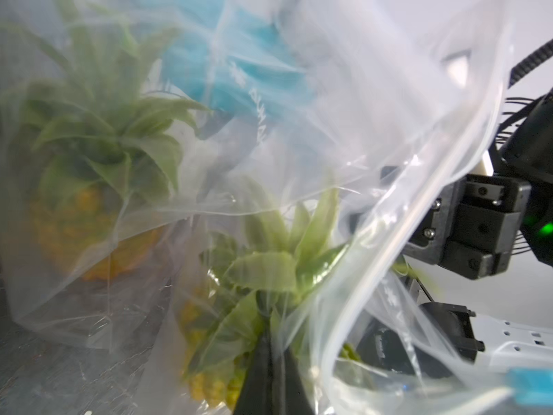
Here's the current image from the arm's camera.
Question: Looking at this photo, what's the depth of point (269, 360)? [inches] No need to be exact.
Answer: 3 inches.

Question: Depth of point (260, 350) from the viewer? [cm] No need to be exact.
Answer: 8 centimeters.

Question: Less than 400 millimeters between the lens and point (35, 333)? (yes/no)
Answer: Yes.

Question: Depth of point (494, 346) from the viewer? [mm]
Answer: 309 millimeters.

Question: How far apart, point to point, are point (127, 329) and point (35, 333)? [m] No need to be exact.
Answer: 0.07 meters.

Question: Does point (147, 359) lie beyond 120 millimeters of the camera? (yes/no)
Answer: Yes.

